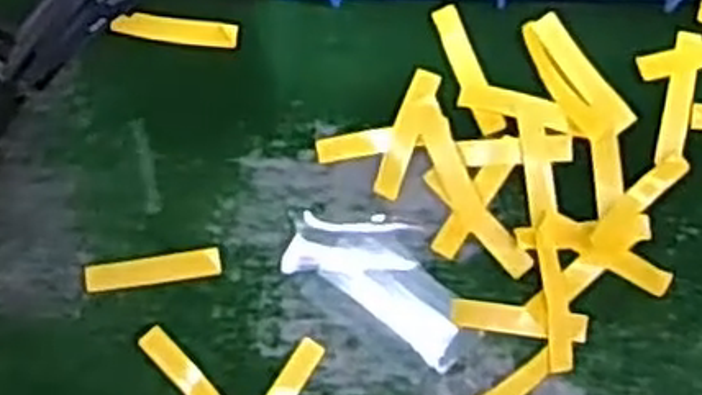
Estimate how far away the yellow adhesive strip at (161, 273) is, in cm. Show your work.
Opposite edges: (83, 281), (221, 261)
Actual span ~ 4.0 cm
Apparent span = sqrt((221 - 83)**2 + (281 - 261)**2) = 139 px
Focal length ~ 1070 px
Depth = focal length * actual span / apparent span = 1070 * 4.0 / 139 = 30.8 cm
